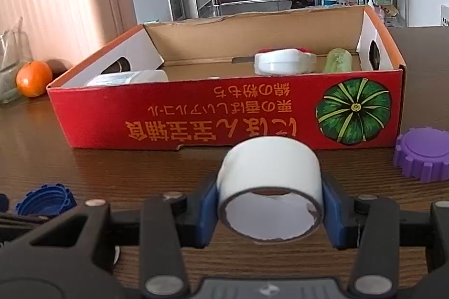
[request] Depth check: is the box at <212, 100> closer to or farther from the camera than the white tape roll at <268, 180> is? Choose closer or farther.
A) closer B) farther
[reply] B)
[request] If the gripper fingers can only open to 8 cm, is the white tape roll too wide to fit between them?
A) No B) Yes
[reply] A)
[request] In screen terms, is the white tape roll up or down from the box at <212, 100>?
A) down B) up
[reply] A)
